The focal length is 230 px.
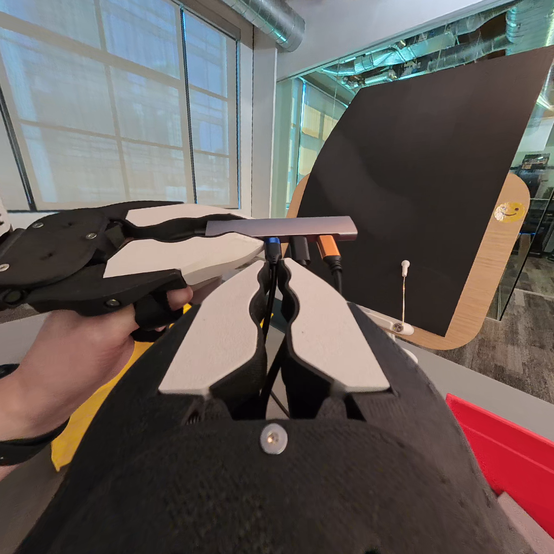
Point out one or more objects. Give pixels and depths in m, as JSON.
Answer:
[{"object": "hub", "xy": [282, 228], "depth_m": 0.161}, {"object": "black panel", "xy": [413, 192], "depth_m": 0.342}]

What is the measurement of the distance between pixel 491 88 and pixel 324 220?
1.286 feet

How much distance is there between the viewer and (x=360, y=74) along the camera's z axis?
3.523 metres

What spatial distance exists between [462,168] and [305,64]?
341.7 cm

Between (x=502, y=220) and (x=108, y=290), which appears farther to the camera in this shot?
(x=502, y=220)

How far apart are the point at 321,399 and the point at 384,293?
12.08 inches

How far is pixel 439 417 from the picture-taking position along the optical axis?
0.190 feet

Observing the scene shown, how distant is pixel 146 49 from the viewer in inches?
92.10

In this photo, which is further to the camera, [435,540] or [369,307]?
[369,307]

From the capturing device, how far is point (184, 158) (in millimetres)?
2875

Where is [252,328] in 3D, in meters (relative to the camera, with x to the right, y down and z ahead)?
(-0.009, 0.018, 0.084)

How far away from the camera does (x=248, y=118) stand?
3.269m

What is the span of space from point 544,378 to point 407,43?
3.493 m

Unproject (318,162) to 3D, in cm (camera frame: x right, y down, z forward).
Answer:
(8.1, -22.6, 45.8)

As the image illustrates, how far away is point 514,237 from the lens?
26.6 centimetres

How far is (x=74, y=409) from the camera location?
16.6 cm

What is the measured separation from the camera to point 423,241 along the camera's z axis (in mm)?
320

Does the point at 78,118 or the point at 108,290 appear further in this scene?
the point at 78,118
